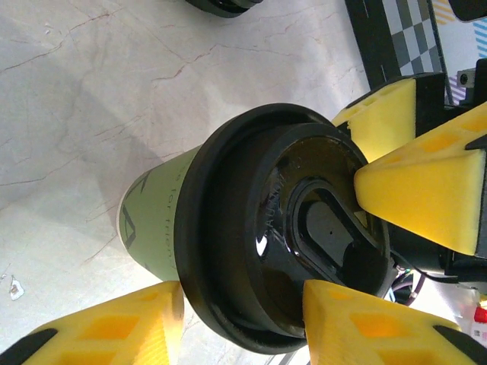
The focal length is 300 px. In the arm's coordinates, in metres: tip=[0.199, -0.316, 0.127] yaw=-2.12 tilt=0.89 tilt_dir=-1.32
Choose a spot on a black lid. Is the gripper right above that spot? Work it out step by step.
Black lid: at (268, 223)
Going straight down, the gripper lands at: (241, 296)
Gap right in the picture ≈ 0.003 m
Gap up in the picture ≈ 0.023 m
Picture right, in the arm's axes = (cos(yaw), sin(yaw)) = (cos(-2.12), sin(-2.12)) = (-0.522, -0.853)
Picture up, in the arm's axes = (-sin(yaw), cos(yaw)) = (0.853, -0.522)
Move = gap right × picture right + gap up × picture up = 0.003 × (-0.522, -0.853) + 0.023 × (0.853, -0.522) = (0.018, -0.015) m
Goal = tip + move = (0.199, -0.316) + (0.018, -0.015) = (0.217, -0.331) m
Distance to move = √(0.018² + (-0.015)²) = 0.023 m
Lined up (within 0.02 m)? 0.023 ≥ 0.02, so no
